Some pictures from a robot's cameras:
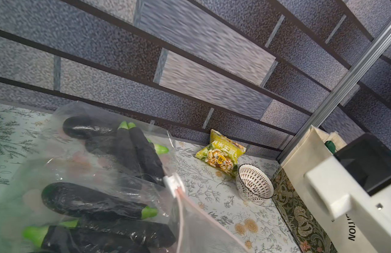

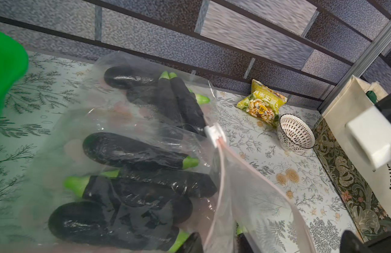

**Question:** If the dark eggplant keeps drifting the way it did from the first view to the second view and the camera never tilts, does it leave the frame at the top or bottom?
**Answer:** Top.

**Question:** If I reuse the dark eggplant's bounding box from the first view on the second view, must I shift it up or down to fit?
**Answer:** Up.

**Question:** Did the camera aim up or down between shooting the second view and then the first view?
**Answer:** Up.

